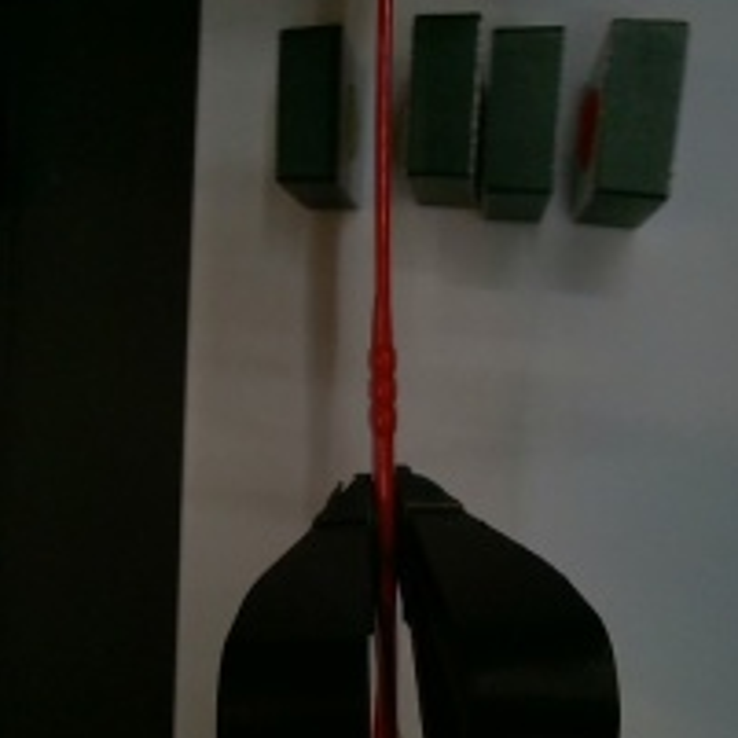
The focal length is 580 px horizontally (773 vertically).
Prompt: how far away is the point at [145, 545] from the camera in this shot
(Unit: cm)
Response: It's about 23.2 cm away.

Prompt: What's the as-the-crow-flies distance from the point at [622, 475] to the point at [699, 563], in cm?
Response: Close to 3.5 cm.

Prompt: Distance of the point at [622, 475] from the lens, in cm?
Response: Estimated at 20.7 cm.

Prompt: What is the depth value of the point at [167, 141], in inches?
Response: About 9.1 in.

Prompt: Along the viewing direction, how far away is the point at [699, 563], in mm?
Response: Around 203 mm.

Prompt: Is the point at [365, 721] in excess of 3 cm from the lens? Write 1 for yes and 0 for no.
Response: 1

